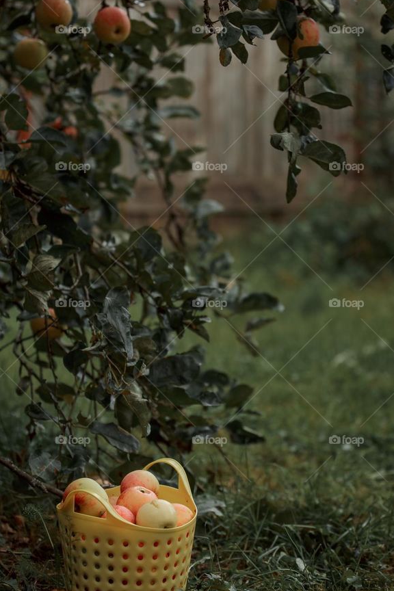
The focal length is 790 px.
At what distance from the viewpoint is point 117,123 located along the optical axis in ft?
7.90

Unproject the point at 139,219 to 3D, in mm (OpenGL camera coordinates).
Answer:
(-366, 483, -5004)

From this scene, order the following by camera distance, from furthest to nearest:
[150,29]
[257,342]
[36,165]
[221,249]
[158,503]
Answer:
1. [221,249]
2. [257,342]
3. [150,29]
4. [36,165]
5. [158,503]

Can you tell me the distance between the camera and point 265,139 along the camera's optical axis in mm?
5649

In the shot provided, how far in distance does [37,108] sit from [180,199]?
1775mm

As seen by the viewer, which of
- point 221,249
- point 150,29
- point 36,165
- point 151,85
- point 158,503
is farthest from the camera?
point 221,249

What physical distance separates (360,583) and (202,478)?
0.63 metres

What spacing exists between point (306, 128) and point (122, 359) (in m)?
0.57

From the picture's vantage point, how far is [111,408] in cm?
159

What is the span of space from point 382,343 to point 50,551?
231 centimetres

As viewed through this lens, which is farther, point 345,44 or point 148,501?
point 345,44

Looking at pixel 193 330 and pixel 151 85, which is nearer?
pixel 193 330

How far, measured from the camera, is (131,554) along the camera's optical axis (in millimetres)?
1368

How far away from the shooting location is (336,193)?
18.2 ft

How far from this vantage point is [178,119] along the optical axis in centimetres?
496

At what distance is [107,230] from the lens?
2.16 m

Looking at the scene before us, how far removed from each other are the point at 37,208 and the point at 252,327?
77 cm

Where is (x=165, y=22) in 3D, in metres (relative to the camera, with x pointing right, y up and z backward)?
(-0.08, 0.72, -2.06)

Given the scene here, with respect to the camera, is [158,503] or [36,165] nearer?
[158,503]

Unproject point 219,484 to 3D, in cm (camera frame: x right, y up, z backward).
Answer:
(6, -48, -204)

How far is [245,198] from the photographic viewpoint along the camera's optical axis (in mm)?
5585

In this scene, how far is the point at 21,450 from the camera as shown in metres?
2.08

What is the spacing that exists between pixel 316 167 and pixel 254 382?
2846 mm
